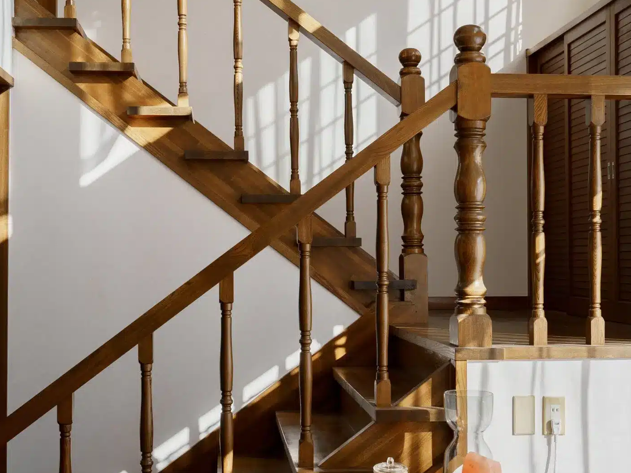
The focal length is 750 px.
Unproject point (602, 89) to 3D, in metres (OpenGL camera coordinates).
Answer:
(0.83, 0.43, -2.21)

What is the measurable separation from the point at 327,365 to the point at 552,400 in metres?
1.08

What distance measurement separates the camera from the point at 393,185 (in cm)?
451

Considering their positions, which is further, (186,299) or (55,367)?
(55,367)

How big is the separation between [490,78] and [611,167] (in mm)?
1668

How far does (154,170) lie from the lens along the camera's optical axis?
313 centimetres

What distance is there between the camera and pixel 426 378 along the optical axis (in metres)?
2.16

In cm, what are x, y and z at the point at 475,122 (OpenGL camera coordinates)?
(46, 32, -216)

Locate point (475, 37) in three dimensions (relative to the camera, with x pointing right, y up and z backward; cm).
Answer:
(45, 56, -215)

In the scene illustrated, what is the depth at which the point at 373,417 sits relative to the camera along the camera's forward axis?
213cm

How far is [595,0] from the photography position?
467cm

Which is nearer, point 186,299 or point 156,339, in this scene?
point 186,299

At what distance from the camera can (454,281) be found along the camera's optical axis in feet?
15.1

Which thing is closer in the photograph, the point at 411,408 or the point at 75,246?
the point at 411,408

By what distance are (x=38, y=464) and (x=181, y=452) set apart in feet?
1.91

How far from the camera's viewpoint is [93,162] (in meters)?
3.12

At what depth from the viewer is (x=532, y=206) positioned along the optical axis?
7.17 feet

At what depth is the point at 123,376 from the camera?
3095 millimetres

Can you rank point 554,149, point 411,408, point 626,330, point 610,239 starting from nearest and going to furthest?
point 411,408 < point 626,330 < point 610,239 < point 554,149

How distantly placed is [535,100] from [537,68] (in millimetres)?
2523

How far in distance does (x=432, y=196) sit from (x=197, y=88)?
1.55 meters

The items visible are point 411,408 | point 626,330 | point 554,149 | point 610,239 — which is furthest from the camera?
point 554,149

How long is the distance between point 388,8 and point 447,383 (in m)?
3.05
